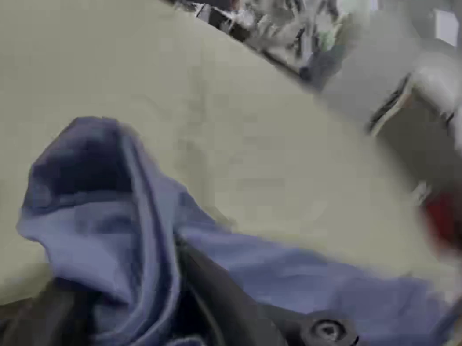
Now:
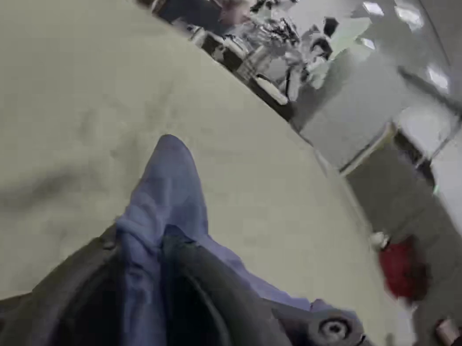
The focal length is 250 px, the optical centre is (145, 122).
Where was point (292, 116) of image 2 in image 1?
[309, 81]
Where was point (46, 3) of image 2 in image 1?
[56, 5]
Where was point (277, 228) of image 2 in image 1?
[326, 207]
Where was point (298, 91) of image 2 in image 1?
[311, 56]
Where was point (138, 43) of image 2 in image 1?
[158, 33]
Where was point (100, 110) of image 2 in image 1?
[144, 115]
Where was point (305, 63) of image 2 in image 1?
[314, 27]
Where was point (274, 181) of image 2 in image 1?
[315, 158]
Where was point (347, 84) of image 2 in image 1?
[358, 44]
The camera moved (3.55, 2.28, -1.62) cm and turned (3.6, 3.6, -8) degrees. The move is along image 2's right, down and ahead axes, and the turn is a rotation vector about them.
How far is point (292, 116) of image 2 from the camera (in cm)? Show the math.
In image 1: (309, 81)
Lens distortion: too large to triangulate
Depth by eye ≈ 274.3 cm
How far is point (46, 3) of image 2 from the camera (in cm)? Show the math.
In image 1: (56, 5)
Lens distortion: too large to triangulate
Depth by eye ≈ 45.0 cm
